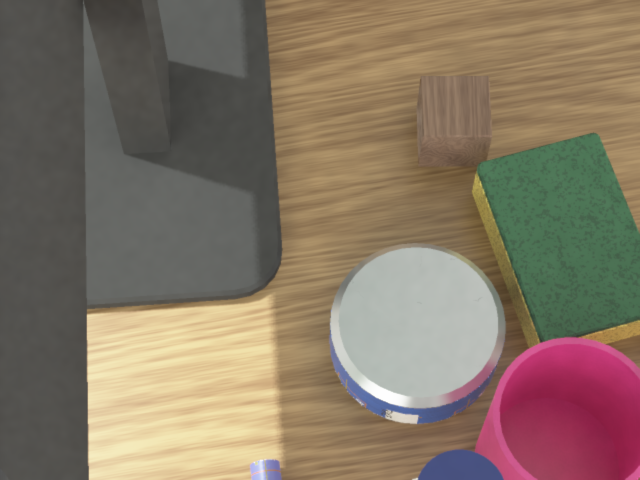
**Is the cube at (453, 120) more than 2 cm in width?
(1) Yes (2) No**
1

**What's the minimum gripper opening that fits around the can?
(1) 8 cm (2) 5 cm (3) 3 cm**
1

